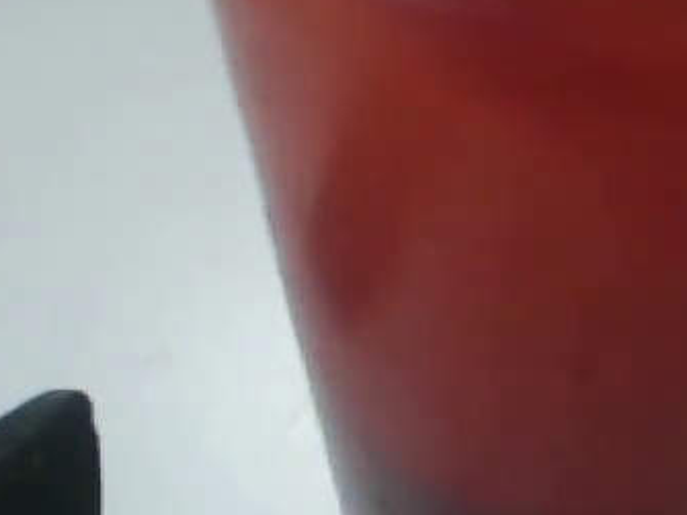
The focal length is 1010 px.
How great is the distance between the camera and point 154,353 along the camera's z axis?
212 mm

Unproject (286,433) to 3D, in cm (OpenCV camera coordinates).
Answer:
(-1.1, 3.3, 19.6)

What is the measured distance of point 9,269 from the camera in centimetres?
23.1

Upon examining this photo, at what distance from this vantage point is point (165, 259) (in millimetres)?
228

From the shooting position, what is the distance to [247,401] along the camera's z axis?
0.20 m

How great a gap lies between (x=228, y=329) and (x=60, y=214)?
0.05 m

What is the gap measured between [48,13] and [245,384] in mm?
142

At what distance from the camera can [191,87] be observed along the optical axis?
10.47 inches

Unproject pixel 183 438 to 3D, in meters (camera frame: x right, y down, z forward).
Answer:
(-0.030, 0.034, 0.198)

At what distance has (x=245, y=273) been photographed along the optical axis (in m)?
0.22

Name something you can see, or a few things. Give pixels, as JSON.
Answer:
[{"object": "bottle", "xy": [591, 294]}]

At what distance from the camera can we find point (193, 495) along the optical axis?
19.0 cm

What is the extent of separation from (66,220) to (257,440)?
77mm

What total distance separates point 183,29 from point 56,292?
0.09 m

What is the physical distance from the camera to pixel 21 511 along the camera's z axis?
3.82 inches
